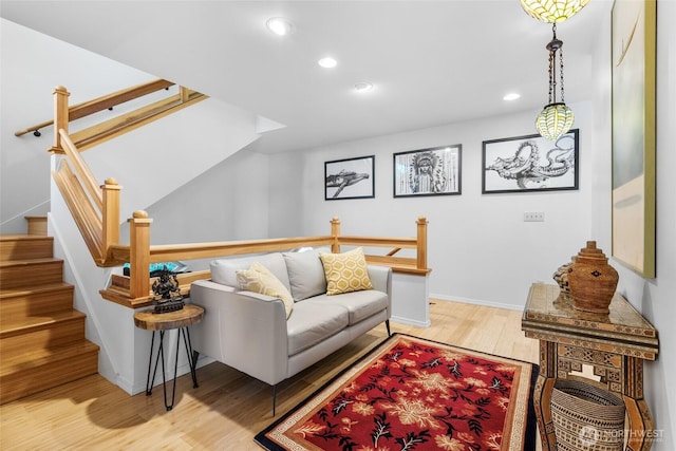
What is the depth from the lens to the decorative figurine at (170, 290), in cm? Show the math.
Opposite edges: (164, 267), (164, 313)
Real size across the line of sight ≈ 29.1 cm
Size in pixels = 313 - 267 = 46 px
Focal length ≈ 310 px
Distance from the camera = focal length * real size / size in pixels = 310 * 29.1 / 46 = 196.1 cm
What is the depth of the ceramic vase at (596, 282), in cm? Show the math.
Opposite edges: (594, 240), (594, 314)
Real size across the line of sight ≈ 29.2 cm
Size in pixels = 314 - 240 = 74 px
Distance from the camera = focal length * real size / size in pixels = 310 * 29.2 / 74 = 122.3 cm
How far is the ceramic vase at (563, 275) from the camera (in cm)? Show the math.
Opposite edges: (572, 256), (566, 295)
Real size across the line of sight ≈ 19.2 cm
Size in pixels = sqrt((572 - 566)^2 + (295 - 256)^2) = 39 px
Distance from the camera = focal length * real size / size in pixels = 310 * 19.2 / 39 = 152.6 cm
